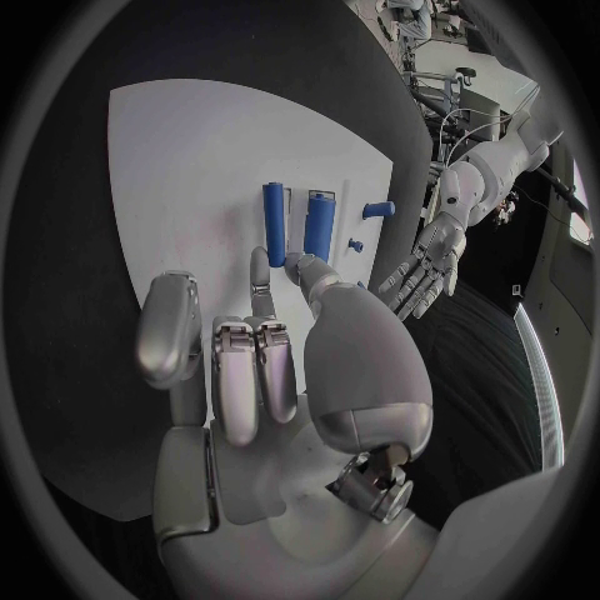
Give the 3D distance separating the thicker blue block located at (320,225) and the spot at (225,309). 10.8 centimeters
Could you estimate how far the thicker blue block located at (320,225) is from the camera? 14.8 centimeters
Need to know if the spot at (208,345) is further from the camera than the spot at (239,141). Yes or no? yes
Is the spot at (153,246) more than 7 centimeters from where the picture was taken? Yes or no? yes
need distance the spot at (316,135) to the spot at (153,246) 16.4 centimeters
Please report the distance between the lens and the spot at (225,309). 14.7 centimeters
